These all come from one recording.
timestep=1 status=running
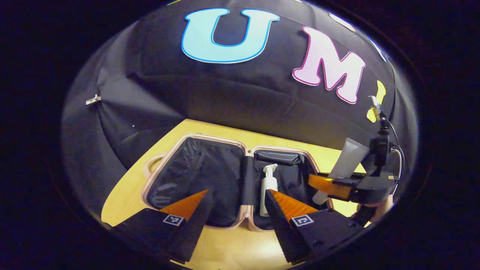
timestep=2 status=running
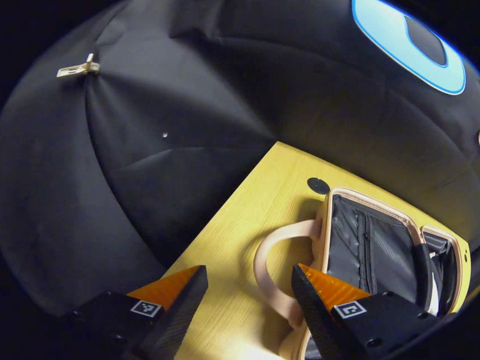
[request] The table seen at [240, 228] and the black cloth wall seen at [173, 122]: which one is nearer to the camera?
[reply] The table.
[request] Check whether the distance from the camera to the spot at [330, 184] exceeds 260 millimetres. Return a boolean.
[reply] True
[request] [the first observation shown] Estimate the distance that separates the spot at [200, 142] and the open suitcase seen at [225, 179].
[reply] 182 millimetres.
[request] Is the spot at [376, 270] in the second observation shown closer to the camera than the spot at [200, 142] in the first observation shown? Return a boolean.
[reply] True
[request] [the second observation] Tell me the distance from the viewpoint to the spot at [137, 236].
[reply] 335 millimetres.
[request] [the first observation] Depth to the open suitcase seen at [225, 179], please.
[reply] 308 millimetres.
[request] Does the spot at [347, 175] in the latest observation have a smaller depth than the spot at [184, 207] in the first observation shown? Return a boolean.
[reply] False
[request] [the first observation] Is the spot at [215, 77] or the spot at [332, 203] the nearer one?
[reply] The spot at [332, 203].
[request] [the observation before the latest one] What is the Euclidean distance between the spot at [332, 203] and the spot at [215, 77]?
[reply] 589 millimetres.
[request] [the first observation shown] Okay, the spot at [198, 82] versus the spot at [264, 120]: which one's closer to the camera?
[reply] The spot at [198, 82].
